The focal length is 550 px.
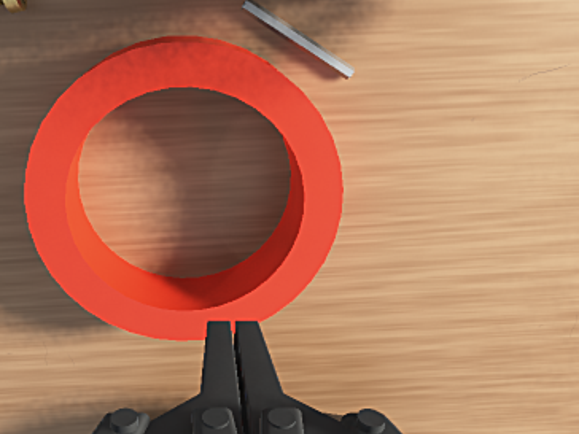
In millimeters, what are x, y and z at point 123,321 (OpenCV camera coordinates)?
(-58, 36, 185)

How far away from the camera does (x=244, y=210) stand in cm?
20.3

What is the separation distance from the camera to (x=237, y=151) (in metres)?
0.195

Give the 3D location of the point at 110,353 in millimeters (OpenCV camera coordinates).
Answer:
(-73, 56, 216)

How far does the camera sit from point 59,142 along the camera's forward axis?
0.158m

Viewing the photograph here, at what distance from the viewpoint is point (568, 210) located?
228 millimetres

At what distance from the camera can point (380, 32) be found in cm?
18.9

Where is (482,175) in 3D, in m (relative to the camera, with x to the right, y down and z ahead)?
(0.069, -0.015, 0.215)

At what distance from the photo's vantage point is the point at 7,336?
0.205 m

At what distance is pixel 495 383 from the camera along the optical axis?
25.6 cm

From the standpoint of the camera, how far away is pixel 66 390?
0.219 metres

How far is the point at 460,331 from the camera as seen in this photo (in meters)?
0.241
